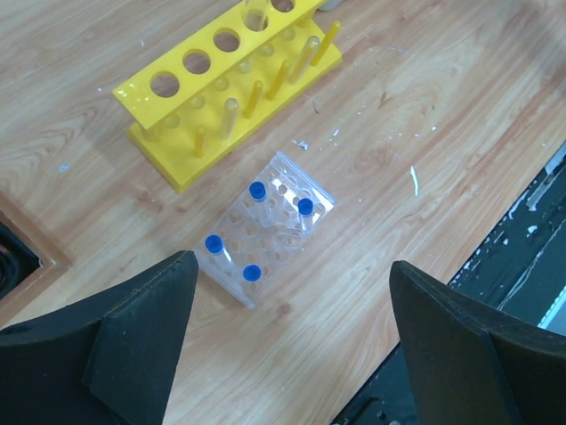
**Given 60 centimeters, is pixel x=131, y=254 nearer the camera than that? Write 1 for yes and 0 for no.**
1

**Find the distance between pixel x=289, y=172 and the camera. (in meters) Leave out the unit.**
0.374

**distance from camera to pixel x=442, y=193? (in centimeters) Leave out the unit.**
44.4

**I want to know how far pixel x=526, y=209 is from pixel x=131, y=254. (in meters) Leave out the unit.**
0.460

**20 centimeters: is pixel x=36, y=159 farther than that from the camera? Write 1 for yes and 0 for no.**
1

